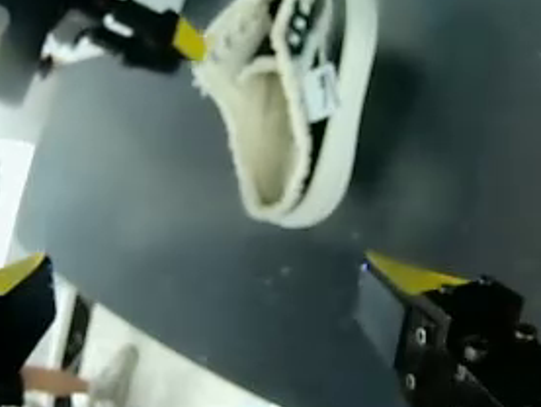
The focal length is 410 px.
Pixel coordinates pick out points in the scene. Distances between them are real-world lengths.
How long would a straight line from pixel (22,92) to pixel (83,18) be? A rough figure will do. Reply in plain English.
Around 67 millimetres.
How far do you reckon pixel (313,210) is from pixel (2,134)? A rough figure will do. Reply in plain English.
approx 1501 millimetres
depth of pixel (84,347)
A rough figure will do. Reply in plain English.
I'd estimate 1756 millimetres.
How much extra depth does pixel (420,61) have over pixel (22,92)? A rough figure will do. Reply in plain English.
It's 73 millimetres deeper.
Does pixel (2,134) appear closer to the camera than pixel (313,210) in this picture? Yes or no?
No
